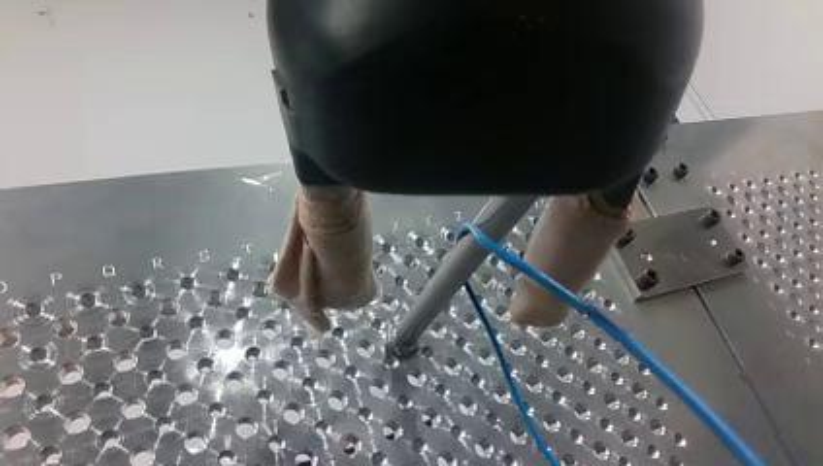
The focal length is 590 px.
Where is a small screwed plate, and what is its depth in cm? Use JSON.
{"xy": [680, 253], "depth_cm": 37.7}
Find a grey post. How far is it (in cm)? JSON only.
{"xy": [457, 270], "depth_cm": 22.2}
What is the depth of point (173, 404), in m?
0.244
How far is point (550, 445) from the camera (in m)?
0.288
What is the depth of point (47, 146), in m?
1.001
